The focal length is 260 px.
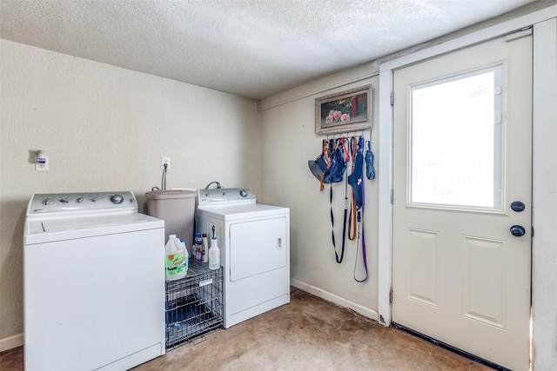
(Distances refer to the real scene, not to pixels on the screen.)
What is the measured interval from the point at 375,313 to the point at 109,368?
190 centimetres

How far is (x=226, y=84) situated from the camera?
272 centimetres

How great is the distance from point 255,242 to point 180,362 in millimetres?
948

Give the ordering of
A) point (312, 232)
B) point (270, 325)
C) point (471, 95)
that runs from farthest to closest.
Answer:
point (312, 232), point (270, 325), point (471, 95)

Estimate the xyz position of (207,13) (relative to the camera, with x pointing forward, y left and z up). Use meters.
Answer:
(1.54, 0.41, 1.01)

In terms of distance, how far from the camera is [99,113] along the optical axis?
2.19 m

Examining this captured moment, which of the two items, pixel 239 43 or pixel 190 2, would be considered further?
pixel 239 43

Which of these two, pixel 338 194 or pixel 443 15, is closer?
pixel 443 15

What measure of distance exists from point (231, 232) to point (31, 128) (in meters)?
1.63

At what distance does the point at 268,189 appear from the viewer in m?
3.21

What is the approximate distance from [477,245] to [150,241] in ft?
6.85

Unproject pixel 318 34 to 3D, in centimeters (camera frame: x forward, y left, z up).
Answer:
(177, -27, 102)

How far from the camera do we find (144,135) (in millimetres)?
2422

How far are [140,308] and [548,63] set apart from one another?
2.72 meters

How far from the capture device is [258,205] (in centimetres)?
274

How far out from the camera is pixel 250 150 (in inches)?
127

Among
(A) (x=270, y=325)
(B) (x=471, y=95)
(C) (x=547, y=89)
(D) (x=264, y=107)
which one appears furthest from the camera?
(D) (x=264, y=107)

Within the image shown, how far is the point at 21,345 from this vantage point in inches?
73.7

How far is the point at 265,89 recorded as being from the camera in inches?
113

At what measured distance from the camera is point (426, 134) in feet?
6.29

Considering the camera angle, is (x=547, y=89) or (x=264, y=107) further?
(x=264, y=107)

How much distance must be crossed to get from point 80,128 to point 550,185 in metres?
3.15

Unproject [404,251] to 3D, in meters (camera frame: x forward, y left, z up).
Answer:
(2.02, -0.96, -0.51)
